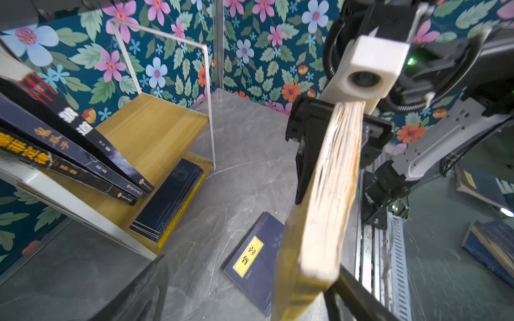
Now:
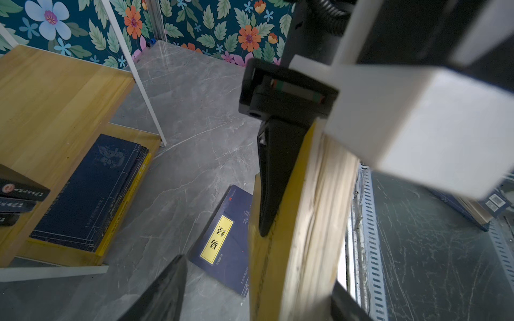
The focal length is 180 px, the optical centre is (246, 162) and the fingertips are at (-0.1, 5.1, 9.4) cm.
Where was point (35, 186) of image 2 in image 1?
[149, 183]
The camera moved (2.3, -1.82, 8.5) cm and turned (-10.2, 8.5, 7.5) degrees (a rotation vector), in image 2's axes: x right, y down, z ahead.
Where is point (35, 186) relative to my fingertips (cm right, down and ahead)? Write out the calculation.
Match in image 1: (149, 183)
Lens distortion: small
Without the rotation = (149, 183) rotated by (10.2, -8.5, -7.5) degrees = (115, 167)
Disparity in x = 115 - 35 = 80 px
Pixels from centre = 115 - 246 = -131 px
Depth = (focal length × move right - pixels from centre × move ahead) / disparity = (180 × 2.3 - (-131) × 8.5) / 80 = (414 - (-1113.5)) / 80 = 1527.5 / 80 = 19.1 cm
Right of the camera ≈ -22.5 cm
Down from the camera ≈ 2.4 cm
Offset = (right, down, depth) - fingertips = (-22.5, 2.4, 19.1) - (-0.1, 5.1, 9.4) = (-22.4, -2.7, 9.7) cm
Between the fingers? no
